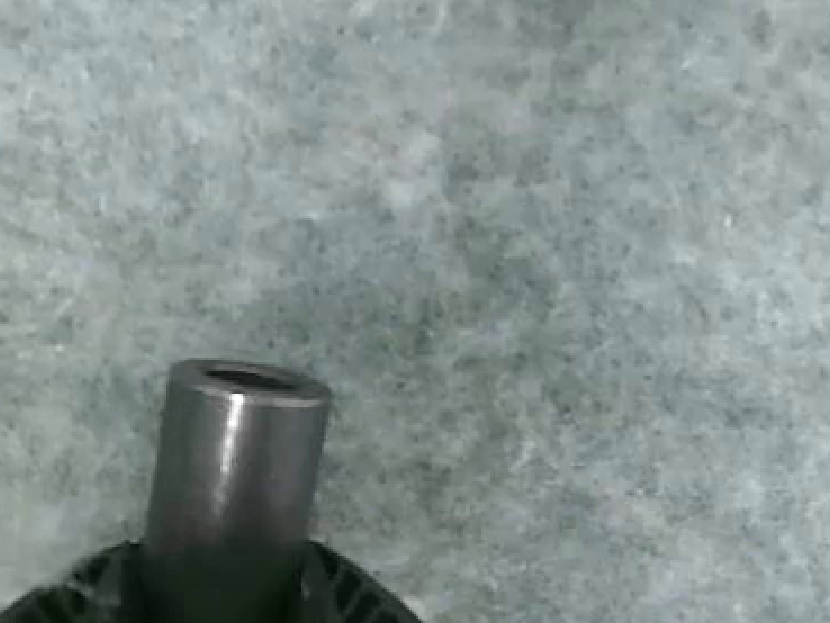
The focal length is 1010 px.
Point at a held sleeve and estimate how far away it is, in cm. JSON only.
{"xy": [235, 480], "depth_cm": 11.5}
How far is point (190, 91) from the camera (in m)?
0.138
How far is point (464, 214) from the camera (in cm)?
14.4
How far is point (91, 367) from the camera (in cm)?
13.6
